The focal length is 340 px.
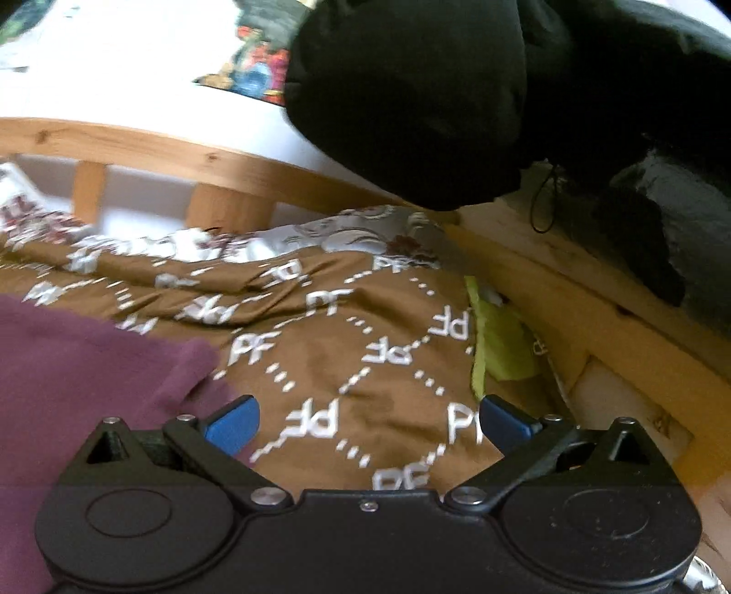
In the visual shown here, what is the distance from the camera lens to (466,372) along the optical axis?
0.251 metres

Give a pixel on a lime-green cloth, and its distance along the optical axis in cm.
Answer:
[500,343], 28.0 cm

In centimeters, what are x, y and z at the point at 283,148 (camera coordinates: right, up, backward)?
(-13.0, 25.1, -45.9)

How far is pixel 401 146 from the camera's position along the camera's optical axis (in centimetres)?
23.1

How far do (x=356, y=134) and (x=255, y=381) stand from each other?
0.633 feet

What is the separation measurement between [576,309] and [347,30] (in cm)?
32.1

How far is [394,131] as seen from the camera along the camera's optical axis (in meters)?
0.221

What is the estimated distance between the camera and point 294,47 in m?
0.217

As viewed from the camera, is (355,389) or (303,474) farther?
(355,389)

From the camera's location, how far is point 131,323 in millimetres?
207

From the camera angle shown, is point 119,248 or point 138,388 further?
point 119,248

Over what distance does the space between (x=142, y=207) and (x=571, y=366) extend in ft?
1.867

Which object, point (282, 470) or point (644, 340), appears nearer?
point (282, 470)

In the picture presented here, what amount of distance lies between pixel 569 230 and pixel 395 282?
183 millimetres

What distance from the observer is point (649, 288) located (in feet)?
0.648

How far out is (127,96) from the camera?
328mm

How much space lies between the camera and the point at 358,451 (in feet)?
0.616

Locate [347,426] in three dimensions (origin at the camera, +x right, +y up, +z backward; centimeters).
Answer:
(-1.4, -6.8, -20.1)
